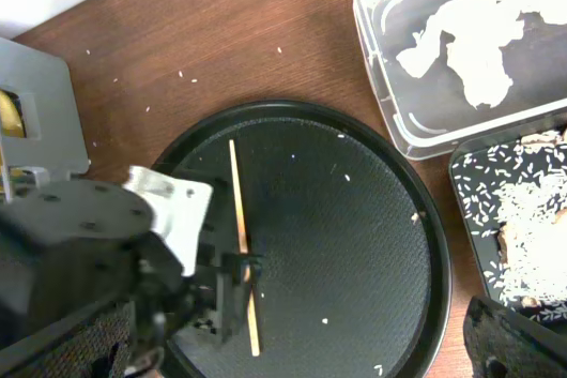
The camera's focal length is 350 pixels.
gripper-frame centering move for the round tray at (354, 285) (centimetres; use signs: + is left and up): -5.7, -17.2
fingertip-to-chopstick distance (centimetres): 32.4
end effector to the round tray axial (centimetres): 21.0
